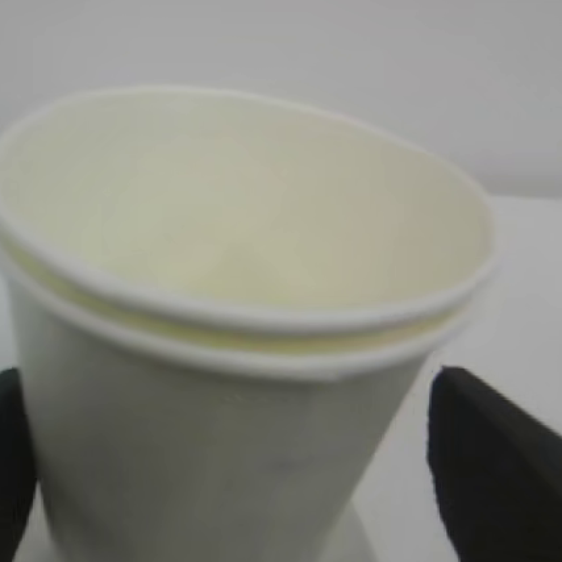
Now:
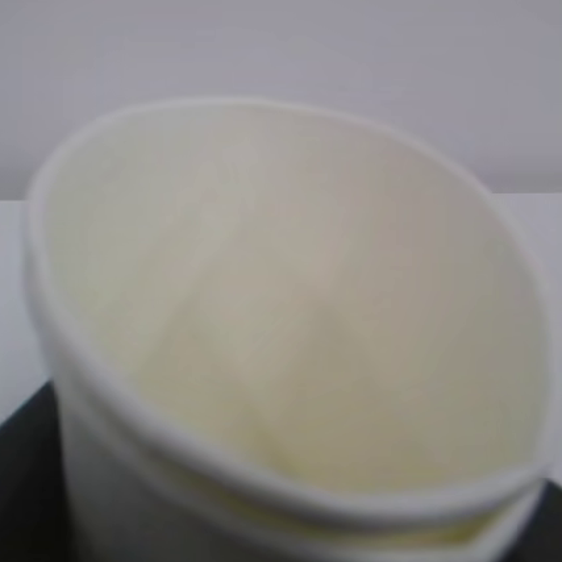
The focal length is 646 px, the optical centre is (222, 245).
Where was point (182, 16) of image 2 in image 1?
[182, 8]
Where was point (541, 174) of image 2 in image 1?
[514, 182]
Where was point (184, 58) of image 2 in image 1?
[183, 48]
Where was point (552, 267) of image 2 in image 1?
[512, 263]
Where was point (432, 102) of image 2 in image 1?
[413, 105]
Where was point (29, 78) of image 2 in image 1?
[36, 56]
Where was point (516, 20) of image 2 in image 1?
[494, 33]
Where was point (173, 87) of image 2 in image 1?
[170, 74]
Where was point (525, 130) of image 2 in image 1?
[500, 139]
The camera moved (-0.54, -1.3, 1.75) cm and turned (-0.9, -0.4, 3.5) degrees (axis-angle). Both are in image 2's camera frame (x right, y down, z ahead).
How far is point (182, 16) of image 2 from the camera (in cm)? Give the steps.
Same point in image 1: (182, 8)
Lens distortion: small
Without the rotation = (182, 8) rotated by (0.9, 0.4, -3.5) degrees = (172, -1)
Parallax in y = -1 - 16 = -17 px
Pixels from centre = -1 - 245 = -246 px
Depth = (focal length × move down - pixels from centre × move ahead) / parallax = (646 × (-1.3) - (-246) × 1.75) / (-17) = (-839.8 - (-430.5)) / (-17) = -409.3 / (-17) = 24.1 cm
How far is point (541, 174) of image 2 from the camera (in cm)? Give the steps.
Same point in image 1: (514, 182)
Lens distortion: small
Without the rotation = (514, 182) rotated by (0.9, 0.4, -3.5) degrees = (515, 154)
Parallax in x = 515 - 541 = -26 px
Pixels from centre = 515 - 222 = 293 px
Depth = (focal length × move right - pixels from centre × move ahead) / parallax = (646 × (-0.54) - 293 × 1.75) / (-26) = (-348.84 - 512.75) / (-26) = -861.59 / (-26) = 33.1 cm
